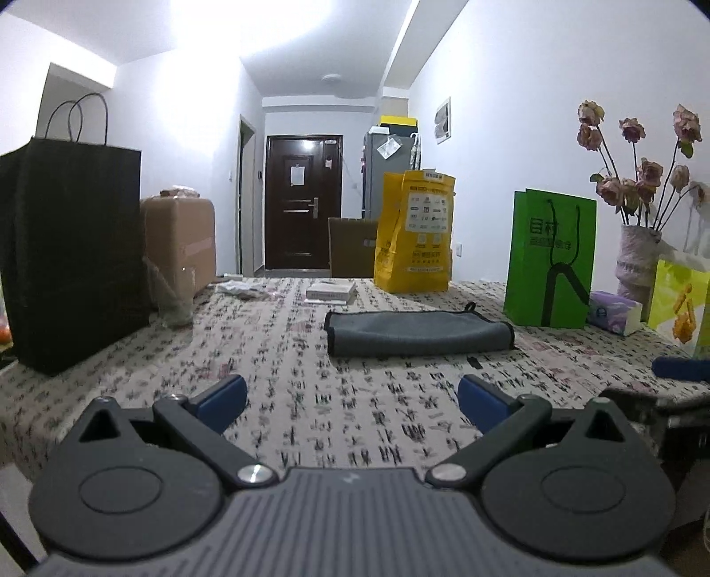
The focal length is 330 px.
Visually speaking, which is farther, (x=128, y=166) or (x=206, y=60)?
(x=206, y=60)

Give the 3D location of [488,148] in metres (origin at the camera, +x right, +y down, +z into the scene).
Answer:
(0.802, -0.887, 1.717)

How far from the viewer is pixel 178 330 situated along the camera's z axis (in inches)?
20.78

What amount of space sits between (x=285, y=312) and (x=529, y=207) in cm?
52.9

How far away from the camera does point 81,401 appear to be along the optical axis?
0.280 metres

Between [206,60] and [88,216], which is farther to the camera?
[206,60]

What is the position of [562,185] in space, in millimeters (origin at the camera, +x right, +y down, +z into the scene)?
(842, -451, 1092)

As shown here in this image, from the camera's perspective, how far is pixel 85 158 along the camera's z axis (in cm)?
33.7

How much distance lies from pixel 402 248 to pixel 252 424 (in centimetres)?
60.3

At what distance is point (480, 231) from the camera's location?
192.7 centimetres

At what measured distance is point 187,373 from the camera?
15.24 inches

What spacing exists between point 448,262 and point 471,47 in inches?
74.69

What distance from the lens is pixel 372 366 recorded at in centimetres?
43.8

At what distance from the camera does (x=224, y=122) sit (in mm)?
2877

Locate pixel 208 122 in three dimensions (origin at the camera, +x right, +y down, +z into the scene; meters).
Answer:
(-1.380, -1.649, 2.607)

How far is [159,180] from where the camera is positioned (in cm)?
265.7

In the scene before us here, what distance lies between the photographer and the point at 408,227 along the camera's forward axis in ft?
2.586

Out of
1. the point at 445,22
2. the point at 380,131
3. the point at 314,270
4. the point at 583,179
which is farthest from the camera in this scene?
the point at 314,270

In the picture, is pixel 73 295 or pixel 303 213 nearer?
pixel 73 295

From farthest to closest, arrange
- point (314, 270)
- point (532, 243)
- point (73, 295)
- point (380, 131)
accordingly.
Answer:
point (314, 270), point (380, 131), point (532, 243), point (73, 295)

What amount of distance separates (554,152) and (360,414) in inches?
53.30

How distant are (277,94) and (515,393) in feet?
16.791

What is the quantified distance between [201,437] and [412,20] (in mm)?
3043
